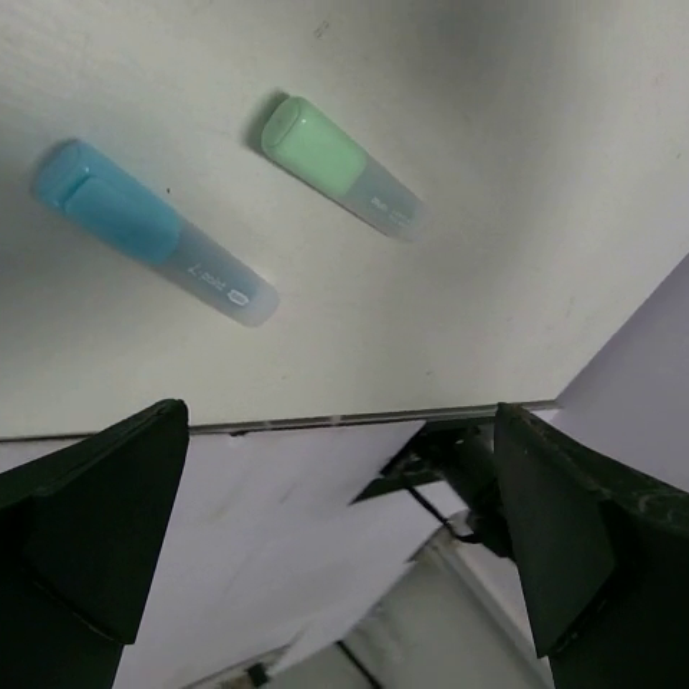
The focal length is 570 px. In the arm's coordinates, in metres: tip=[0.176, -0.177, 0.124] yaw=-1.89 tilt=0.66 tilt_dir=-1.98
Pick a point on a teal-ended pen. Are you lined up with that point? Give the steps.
Teal-ended pen: pixel (79, 183)
Where the gripper would land, going straight down: (171, 218)
Error right in the picture ≈ -0.023 m
Error up in the picture ≈ 0.025 m
Picture right, in the arm's axes = (cos(yaw), sin(yaw)) = (cos(-1.89), sin(-1.89)) = (-0.314, -0.949)
Picture up, in the arm's axes = (-sin(yaw), cos(yaw)) = (0.949, -0.314)
Move = error right × picture right + error up × picture up = -0.023 × (-0.314, -0.949) + 0.025 × (0.949, -0.314) = (0.031, 0.014) m
Goal = tip + move = (0.176, -0.177) + (0.031, 0.014) = (0.207, -0.163) m
Length of the move = √(0.031² + 0.014²) = 0.034 m
Lined up (within 0.02 m)? 0.034 ≥ 0.02, so no
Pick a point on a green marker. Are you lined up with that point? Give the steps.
Green marker: pixel (300, 139)
Where the gripper would land, going straight down: (171, 218)
Error right in the picture ≈ 0.052 m
Error up in the picture ≈ 0.013 m
Picture right, in the arm's axes = (cos(yaw), sin(yaw)) = (cos(-1.89), sin(-1.89)) = (-0.314, -0.949)
Picture up, in the arm's axes = (-sin(yaw), cos(yaw)) = (0.949, -0.314)
Move = error right × picture right + error up × picture up = 0.052 × (-0.314, -0.949) + 0.013 × (0.949, -0.314) = (-0.004, -0.053) m
Goal = tip + move = (0.176, -0.177) + (-0.004, -0.053) = (0.172, -0.230) m
Length of the move = √((-0.004)² + (-0.053)²) = 0.053 m
Lined up (within 0.02 m)? 0.053 ≥ 0.02, so no
